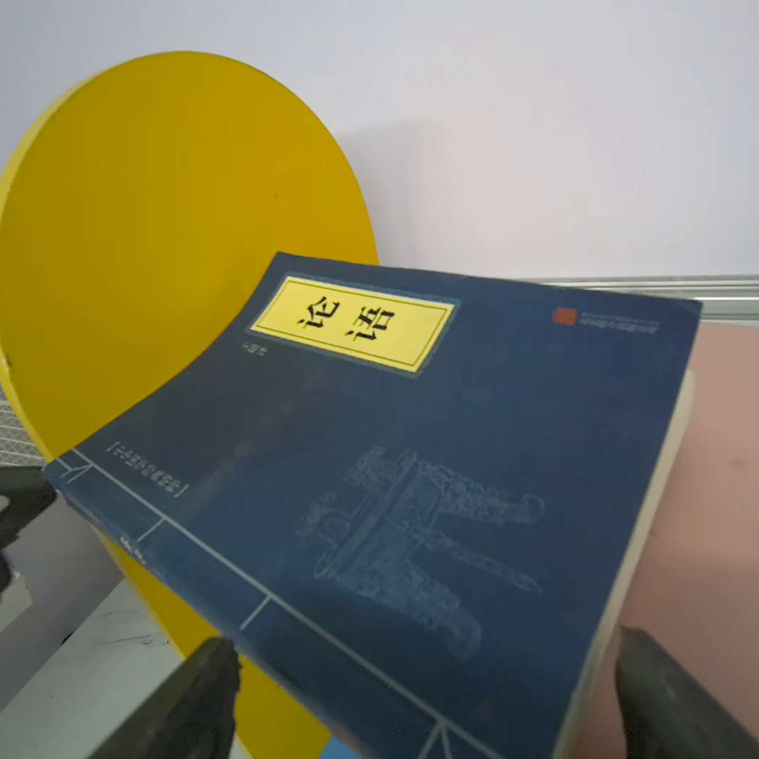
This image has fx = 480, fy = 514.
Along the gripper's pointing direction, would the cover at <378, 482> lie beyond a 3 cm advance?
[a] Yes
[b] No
[a] Yes

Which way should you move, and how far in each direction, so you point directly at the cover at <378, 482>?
Left 0.9 cm, then up 0.6 cm

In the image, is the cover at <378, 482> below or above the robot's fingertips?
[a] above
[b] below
[a] above

